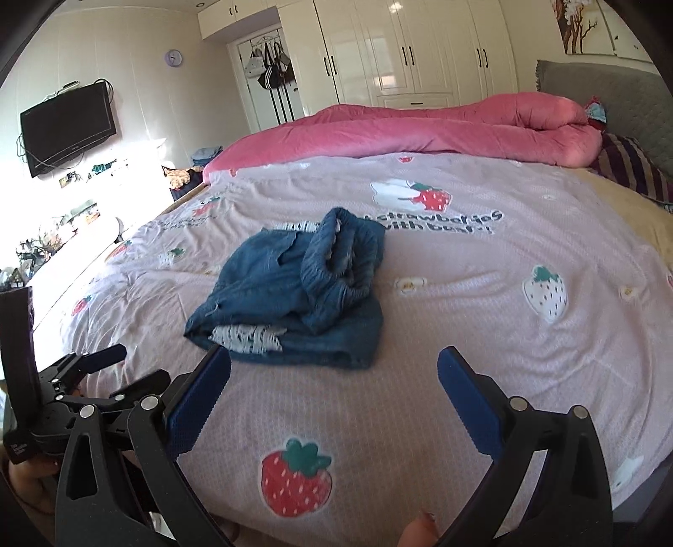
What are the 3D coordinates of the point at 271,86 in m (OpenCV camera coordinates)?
(-0.814, -2.481, 2.615)

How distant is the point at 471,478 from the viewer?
10.8cm

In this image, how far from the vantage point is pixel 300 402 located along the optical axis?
181 mm

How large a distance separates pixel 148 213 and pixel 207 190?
3.029 feet

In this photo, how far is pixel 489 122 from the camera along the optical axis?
766mm

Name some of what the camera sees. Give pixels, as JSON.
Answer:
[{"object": "wall TV", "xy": [67, 127]}]

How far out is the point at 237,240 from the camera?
438mm

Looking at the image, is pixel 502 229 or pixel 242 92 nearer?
pixel 502 229

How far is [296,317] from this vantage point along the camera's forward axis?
0.729 ft

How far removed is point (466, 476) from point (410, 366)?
0.098 m

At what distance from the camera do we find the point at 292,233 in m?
0.291

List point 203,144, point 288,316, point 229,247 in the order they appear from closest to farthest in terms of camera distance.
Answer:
1. point 288,316
2. point 229,247
3. point 203,144

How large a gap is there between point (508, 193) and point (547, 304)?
0.280 metres

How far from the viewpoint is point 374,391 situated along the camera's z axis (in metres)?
0.177

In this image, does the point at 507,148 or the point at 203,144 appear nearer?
the point at 507,148

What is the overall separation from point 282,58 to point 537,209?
11.456 ft

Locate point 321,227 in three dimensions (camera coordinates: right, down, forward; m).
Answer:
(-0.012, -0.049, 0.252)

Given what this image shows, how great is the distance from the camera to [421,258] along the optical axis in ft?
0.962
